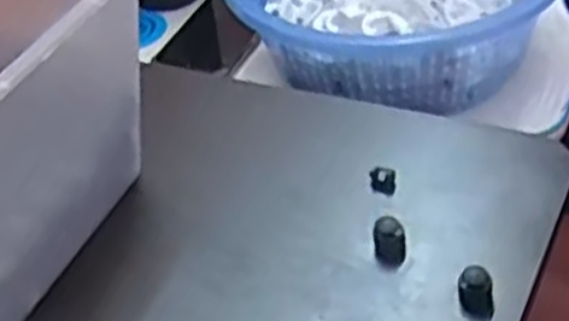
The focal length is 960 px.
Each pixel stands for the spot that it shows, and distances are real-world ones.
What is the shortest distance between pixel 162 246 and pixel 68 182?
7.0 centimetres

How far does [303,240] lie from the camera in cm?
52.7

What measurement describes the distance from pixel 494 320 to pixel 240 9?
1.099ft

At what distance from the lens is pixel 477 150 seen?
56.5cm

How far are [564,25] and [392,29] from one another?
0.192 m

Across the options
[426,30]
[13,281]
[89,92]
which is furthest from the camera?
[426,30]

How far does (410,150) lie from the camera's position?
1.845 ft

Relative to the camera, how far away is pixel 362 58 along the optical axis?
686 millimetres

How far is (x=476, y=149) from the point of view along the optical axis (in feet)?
1.859

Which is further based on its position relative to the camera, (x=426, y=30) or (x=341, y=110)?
(x=426, y=30)

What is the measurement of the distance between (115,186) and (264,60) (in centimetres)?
27.5

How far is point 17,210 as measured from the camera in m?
0.474

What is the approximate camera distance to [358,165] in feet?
1.823

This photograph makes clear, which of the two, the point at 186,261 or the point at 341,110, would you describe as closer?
the point at 186,261

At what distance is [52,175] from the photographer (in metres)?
0.499

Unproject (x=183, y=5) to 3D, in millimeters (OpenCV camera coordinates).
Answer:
(-95, -147, 909)

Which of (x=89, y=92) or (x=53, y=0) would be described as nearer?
(x=89, y=92)

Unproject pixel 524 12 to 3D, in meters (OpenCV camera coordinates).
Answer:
(0.184, -0.113, 0.721)

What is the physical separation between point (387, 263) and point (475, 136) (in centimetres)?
11.5

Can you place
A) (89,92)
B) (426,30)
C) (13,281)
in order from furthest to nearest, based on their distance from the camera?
(426,30)
(89,92)
(13,281)

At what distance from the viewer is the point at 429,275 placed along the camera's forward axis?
0.497 meters

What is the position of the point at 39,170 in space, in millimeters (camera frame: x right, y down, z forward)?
(-123, 5, 490)

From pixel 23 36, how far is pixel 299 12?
0.742 feet
